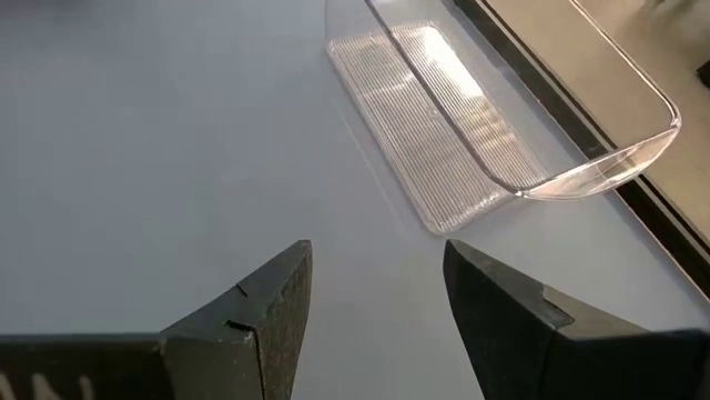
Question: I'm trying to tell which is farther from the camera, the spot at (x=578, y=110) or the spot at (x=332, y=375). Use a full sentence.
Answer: Comparing the spot at (x=578, y=110) with the spot at (x=332, y=375), the object at greater depth is the spot at (x=578, y=110).

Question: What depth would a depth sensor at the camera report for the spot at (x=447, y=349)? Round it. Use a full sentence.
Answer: The spot at (x=447, y=349) is at a depth of 9 inches.

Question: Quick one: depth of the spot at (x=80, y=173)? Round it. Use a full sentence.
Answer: Seen from the camera, the spot at (x=80, y=173) lies at a depth of 9 inches.

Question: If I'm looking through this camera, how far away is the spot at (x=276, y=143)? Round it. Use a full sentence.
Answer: Seen from the camera, the spot at (x=276, y=143) lies at a depth of 11 inches.

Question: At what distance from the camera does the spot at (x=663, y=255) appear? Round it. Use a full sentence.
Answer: From the viewpoint of this photo, the spot at (x=663, y=255) is 11 inches away.

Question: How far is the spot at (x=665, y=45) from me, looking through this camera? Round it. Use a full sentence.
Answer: From where the picture was taken, the spot at (x=665, y=45) is about 79 inches away.

